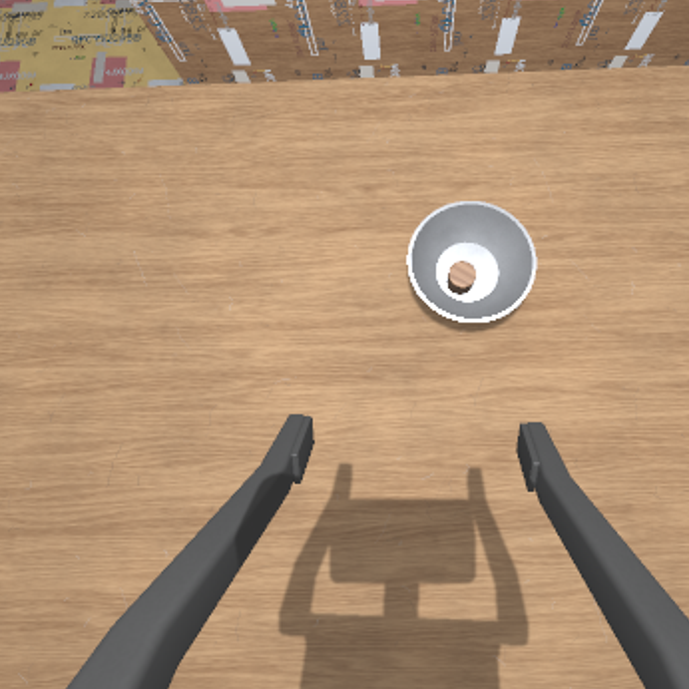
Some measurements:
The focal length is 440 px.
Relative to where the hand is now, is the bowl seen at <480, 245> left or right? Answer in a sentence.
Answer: Compared with the jaws, the bowl is off to the right.
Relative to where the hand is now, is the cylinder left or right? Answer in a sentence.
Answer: Compared with the jaws, the cylinder is off to the right.
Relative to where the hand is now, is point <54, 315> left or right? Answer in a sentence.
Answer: Compared with the jaws, point <54, 315> is off to the left.
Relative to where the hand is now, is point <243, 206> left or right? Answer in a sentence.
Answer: Compared with the jaws, point <243, 206> is off to the left.
